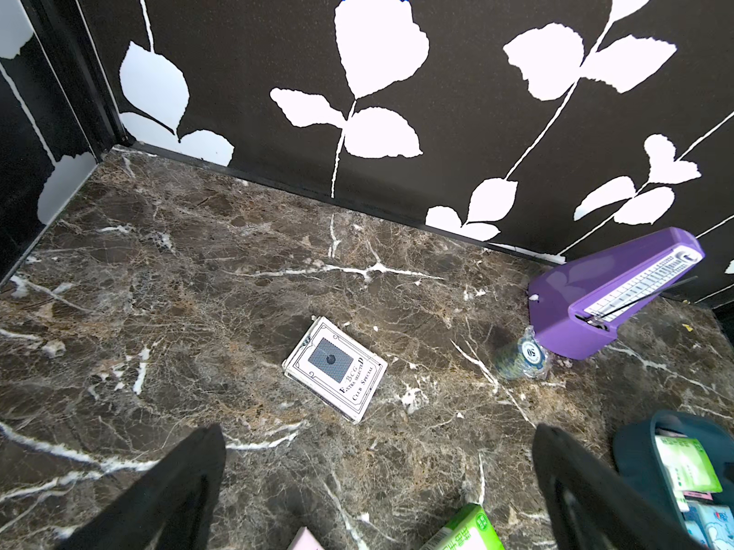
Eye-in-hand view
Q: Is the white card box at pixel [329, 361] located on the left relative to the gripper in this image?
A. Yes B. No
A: A.
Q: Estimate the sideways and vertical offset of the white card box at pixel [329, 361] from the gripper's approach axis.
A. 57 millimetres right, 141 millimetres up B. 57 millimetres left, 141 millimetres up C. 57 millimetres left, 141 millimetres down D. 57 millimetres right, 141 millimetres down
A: C.
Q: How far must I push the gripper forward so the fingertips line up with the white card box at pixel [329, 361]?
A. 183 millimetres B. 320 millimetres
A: A.
